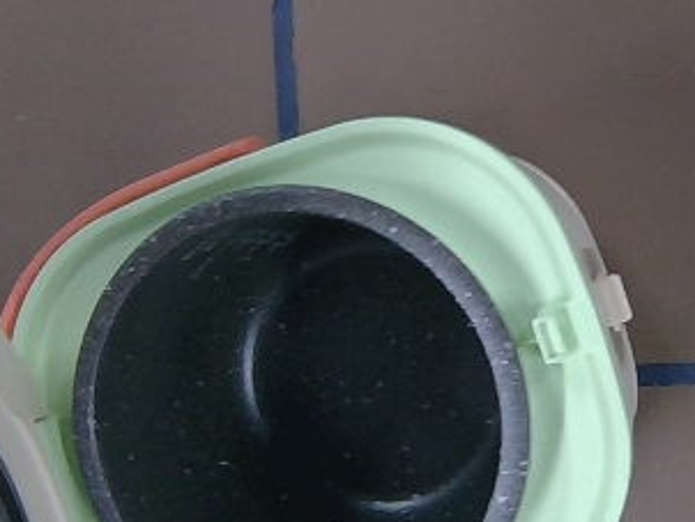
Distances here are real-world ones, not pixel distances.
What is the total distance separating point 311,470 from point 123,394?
104 millimetres

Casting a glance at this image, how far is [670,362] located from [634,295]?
1.33 inches

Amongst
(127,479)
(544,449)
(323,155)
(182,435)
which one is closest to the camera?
(544,449)

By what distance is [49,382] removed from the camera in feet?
1.188

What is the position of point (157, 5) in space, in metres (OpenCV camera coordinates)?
(-0.086, -0.118, 0.517)

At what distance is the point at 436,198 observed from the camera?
31.4 centimetres

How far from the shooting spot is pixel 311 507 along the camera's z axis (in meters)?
0.419

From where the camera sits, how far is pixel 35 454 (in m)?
0.329

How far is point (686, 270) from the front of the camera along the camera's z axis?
0.448m

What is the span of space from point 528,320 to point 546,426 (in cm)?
3.2

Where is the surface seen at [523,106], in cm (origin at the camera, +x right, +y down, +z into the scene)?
(7.7, -6.8, 46.6)

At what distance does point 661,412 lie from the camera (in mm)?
455

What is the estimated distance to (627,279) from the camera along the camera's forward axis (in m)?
0.456

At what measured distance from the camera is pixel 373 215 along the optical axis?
307 mm

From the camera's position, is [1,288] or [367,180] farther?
[1,288]

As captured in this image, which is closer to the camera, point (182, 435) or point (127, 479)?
point (127, 479)

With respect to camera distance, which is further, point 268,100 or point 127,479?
point 268,100

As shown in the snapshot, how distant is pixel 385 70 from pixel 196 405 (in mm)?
179

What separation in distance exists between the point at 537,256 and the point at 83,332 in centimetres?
15.3

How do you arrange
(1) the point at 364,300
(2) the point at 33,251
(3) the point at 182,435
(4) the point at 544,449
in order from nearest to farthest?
(4) the point at 544,449, (3) the point at 182,435, (1) the point at 364,300, (2) the point at 33,251

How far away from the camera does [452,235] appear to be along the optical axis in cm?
31.1

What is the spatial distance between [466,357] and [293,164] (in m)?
0.125

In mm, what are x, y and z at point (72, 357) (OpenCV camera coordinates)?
(-88, 32, 362)
